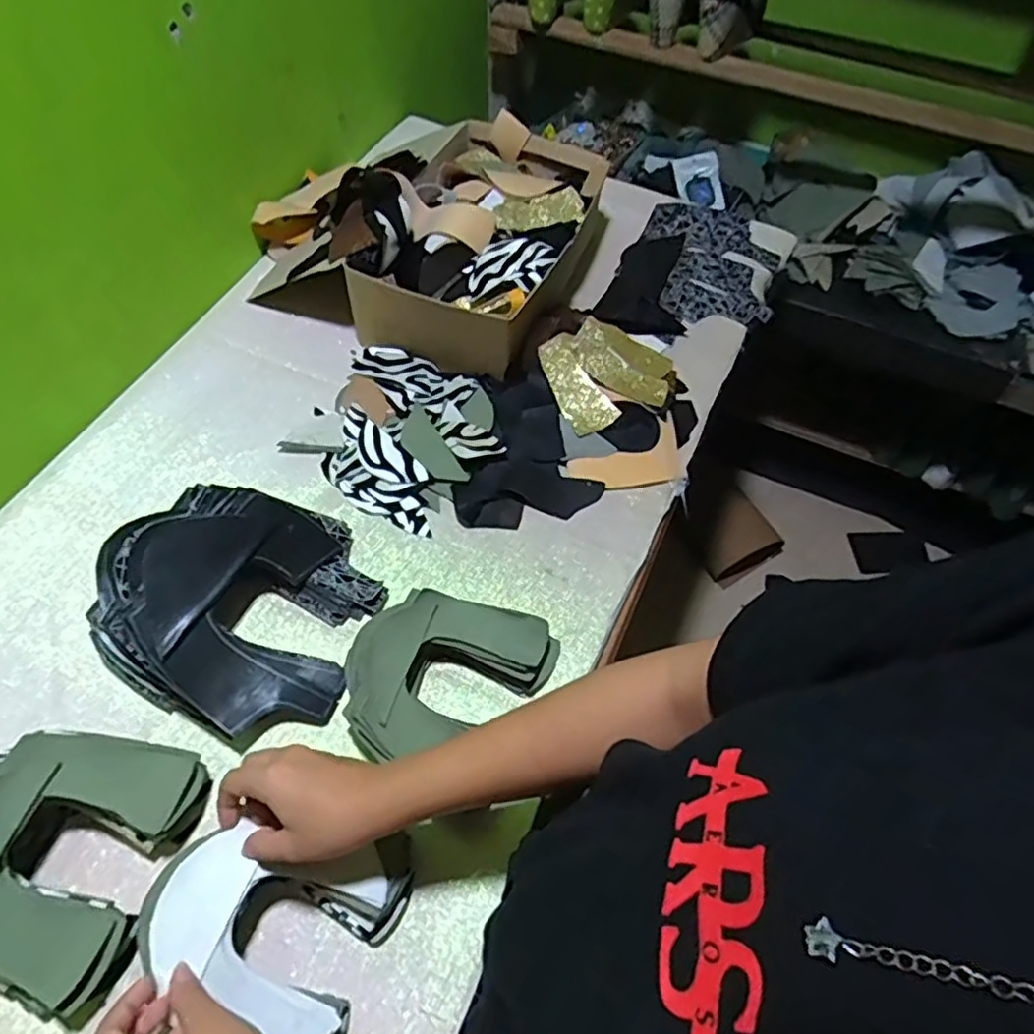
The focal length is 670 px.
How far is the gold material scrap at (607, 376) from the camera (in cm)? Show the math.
Edge pixels: (559, 409), (672, 361)
True size ≈ 14.2 cm
Apparent size = √((672 - 559)² + (409 - 361)²) = 123 px
Depth = focal length × true size / apparent size = 670 × 14.2 / 123 = 77.3 cm
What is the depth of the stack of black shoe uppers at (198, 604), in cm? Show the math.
Edge pixels: (95, 564), (344, 681)
True size ≈ 23.7 cm
Apparent size = √((344 - 95)² + (681 - 564)²) = 275 px
Depth = focal length × true size / apparent size = 670 × 23.7 / 275 = 57.7 cm
